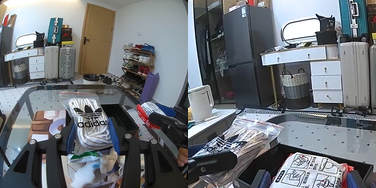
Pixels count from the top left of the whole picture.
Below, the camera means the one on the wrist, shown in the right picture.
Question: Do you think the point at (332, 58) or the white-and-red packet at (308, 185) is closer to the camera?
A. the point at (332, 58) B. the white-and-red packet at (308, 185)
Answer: B.

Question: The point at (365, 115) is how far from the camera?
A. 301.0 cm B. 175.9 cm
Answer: B.

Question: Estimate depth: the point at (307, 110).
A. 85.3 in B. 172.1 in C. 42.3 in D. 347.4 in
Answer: A.

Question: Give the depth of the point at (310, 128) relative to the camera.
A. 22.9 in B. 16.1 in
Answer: A.

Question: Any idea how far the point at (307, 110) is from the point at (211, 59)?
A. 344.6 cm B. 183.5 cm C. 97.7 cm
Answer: B.

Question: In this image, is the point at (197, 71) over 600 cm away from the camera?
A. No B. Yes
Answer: A.

